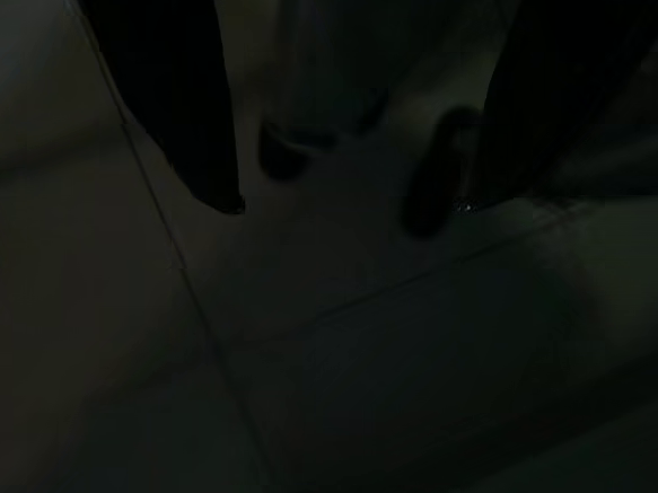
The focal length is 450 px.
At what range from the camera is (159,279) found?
0.62m

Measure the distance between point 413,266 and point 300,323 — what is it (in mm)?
184

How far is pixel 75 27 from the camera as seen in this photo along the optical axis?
23.60 inches

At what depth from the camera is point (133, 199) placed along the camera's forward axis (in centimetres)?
61.1

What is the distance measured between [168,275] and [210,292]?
63 mm

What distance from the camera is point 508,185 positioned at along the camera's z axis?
0.10 metres

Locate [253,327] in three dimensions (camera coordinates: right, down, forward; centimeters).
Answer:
(-10.9, 11.7, 64.1)

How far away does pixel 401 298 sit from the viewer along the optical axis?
0.66 m

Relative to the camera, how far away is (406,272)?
2.162 feet

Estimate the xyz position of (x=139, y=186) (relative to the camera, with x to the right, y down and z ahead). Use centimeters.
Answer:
(-26.2, -8.3, 61.2)

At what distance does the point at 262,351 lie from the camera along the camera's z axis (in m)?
0.65

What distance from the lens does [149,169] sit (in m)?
0.61

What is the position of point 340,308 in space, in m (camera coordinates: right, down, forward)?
(0.016, 0.091, 0.652)

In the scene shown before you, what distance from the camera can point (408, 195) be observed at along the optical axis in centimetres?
64.8
